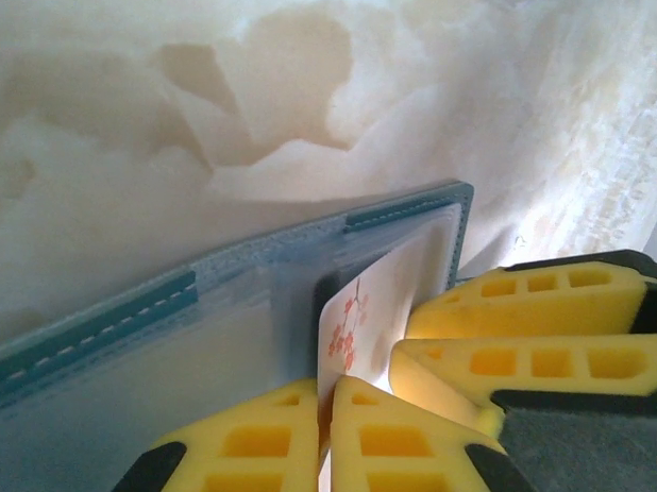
Give me the depth of the spot at <310, 172>.
Answer: 9.0 centimeters.
Next, the distance between the spot at <650, 22> and the spot at <590, 26>.
Answer: 7.4 centimeters.
depth of the spot at <86, 447>
Answer: 7.6 centimeters.
What's the z-distance of the spot at <650, 22> from the camera?
Answer: 20.1 centimeters.
distance from camera to the spot at <14, 462>?
Answer: 6.7 centimeters.
